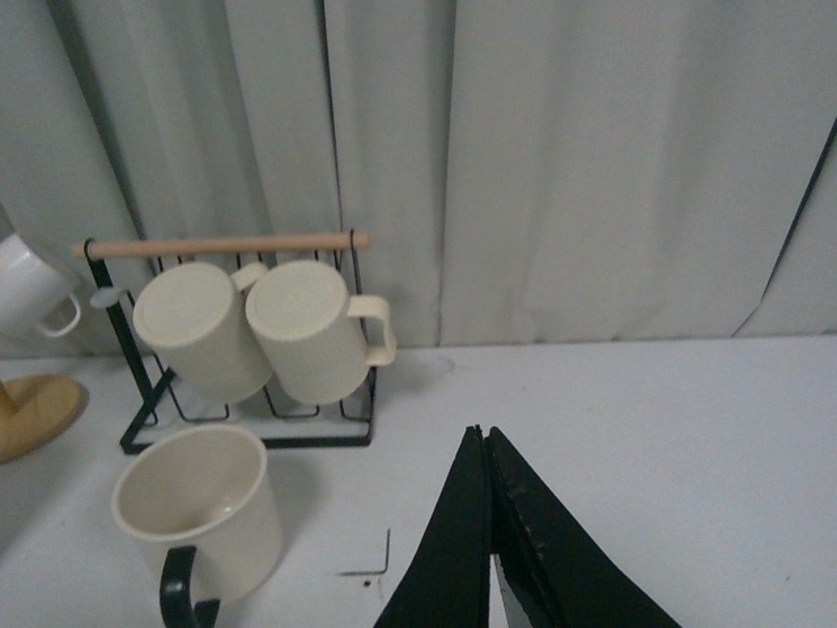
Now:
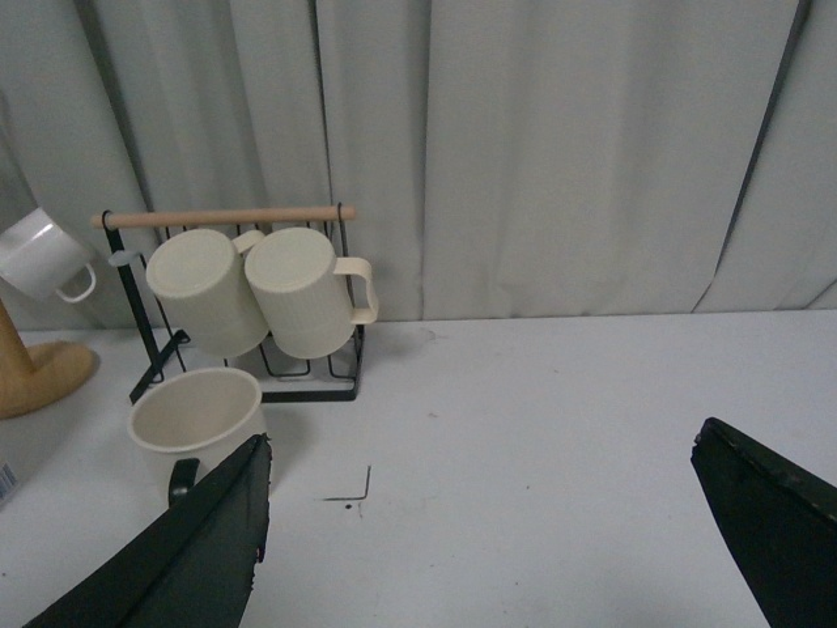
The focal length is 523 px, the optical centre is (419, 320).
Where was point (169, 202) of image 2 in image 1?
[160, 221]
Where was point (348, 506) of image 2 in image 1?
[366, 584]
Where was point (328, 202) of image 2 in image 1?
[338, 224]
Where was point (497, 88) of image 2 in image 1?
[530, 97]
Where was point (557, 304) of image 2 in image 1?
[587, 329]
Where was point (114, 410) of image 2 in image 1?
[103, 459]
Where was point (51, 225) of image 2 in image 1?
[29, 254]
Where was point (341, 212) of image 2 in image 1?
[354, 240]
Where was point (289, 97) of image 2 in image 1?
[293, 109]
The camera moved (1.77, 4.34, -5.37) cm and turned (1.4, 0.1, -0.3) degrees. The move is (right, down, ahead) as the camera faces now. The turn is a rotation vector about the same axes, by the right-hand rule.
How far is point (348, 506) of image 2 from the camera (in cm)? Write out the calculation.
In image 1: (366, 584)
Lens distortion: small
With the camera's turn undone = (366, 584) rotated by (-1.4, -0.1, 0.3) degrees = (363, 600)
Disparity in y = 600 - 506 = 94 px
Pixels from centre = 600 - 320 = 280 px
Depth = (focal length * move down - pixels from centre * move ahead) / disparity = (523 * 4.34 - 280 * (-5.37)) / 94 = (2269.82 - (-1503.6)) / 94 = 3773.42 / 94 = 40.1 cm
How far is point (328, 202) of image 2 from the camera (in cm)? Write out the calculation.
In image 1: (338, 224)
Lens distortion: small
With the camera's turn undone = (338, 224) rotated by (-1.4, -0.1, 0.3) degrees = (338, 237)
Disparity in y = 237 - 202 = 35 px
Pixels from centre = 237 - 320 = -83 px
Depth = (focal length * move down - pixels from centre * move ahead) / disparity = (523 * 4.34 - (-83) * (-5.37)) / 35 = (2269.82 - 445.71) / 35 = 1824.11 / 35 = 52.1 cm
